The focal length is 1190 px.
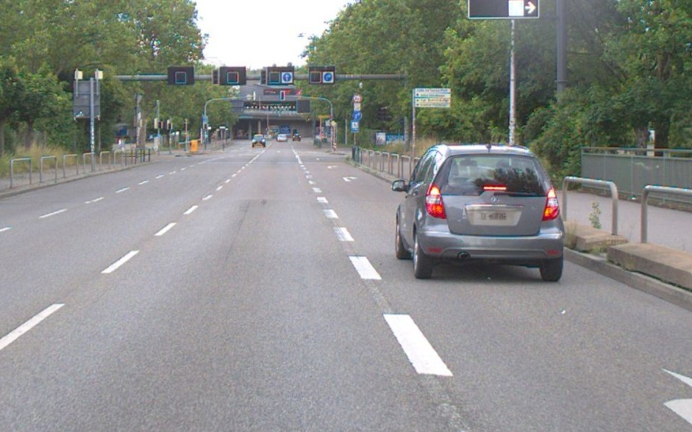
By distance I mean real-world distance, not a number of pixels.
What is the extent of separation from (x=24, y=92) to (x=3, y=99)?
2086mm

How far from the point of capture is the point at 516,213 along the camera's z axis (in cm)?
1333

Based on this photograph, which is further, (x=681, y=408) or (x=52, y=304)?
(x=52, y=304)

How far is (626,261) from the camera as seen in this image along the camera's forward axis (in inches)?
580

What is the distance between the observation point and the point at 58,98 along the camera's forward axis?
59925 millimetres

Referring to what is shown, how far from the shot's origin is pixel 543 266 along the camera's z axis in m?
13.8

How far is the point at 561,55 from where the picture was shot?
4042cm

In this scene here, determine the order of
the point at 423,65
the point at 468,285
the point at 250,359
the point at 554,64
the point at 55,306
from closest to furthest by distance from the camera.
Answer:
the point at 250,359, the point at 55,306, the point at 468,285, the point at 554,64, the point at 423,65

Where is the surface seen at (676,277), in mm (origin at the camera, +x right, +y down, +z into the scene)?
(3541, 618, 13017)

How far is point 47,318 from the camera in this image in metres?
10.5

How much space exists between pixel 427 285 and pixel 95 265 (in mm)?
4497

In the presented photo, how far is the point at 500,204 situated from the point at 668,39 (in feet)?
65.1

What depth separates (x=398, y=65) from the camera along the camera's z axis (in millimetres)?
76348

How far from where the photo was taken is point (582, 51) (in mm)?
42923

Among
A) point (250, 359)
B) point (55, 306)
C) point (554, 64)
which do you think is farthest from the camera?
point (554, 64)

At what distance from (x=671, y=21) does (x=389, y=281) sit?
63.7ft

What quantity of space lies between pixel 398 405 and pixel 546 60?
38.1 metres

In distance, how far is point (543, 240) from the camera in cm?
1348

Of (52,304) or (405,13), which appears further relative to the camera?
(405,13)

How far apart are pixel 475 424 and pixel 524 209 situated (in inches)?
266

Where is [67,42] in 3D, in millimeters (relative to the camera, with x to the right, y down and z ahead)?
(-15958, -9410, 66818)

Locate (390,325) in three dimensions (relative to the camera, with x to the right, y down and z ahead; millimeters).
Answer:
(389, 901, 10466)
